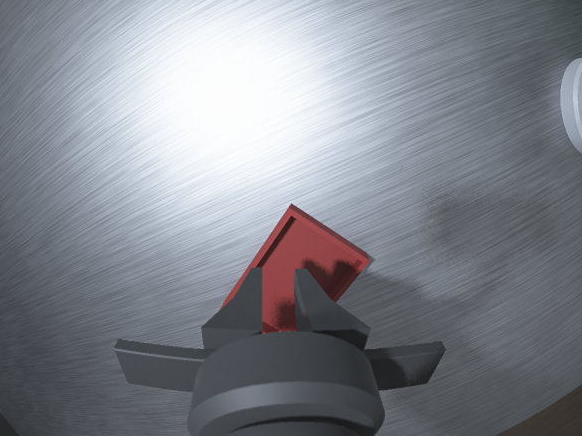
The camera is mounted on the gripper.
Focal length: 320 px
1. Figure out the three-component gripper-frame offset to pixel (371, 316). Answer in a sentence.
Relative to the gripper's fingertips, pixel (371, 316) is positioned 8.0 cm right, 7.6 cm down and 4.7 cm forward.
2. teleop check: sideways distance from claw to the tray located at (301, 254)? Answer in a sentence.
To be in line with the tray, the fingertips should slide 2.0 cm right.
3. Estimate how far from the lens the tray is. Answer in a sentence.
From the viewpoint of this photo, the tray is 23.3 cm away.
